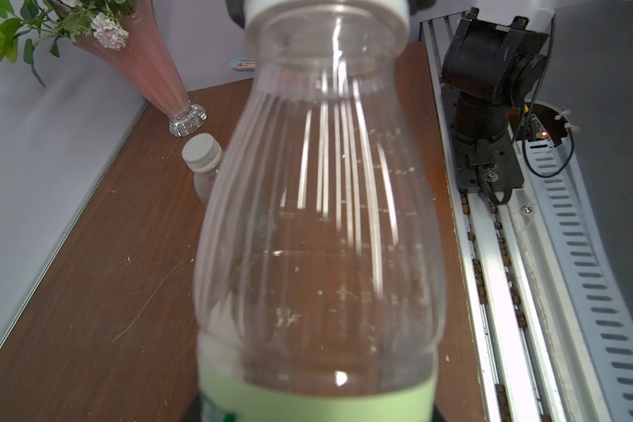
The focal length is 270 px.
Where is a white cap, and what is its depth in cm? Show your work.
Position in the image: (200, 152)
Endpoints: (186, 163), (218, 142)
Size in the image = sqrt((218 - 186)^2 + (163 - 142)^2) = 38 px
True size: about 3.9 cm
Distance = focal length * true size / size in the image = 270 * 3.9 / 38 = 27.7 cm
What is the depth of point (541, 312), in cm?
27.5
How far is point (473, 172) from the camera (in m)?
0.36
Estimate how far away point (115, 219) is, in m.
0.54
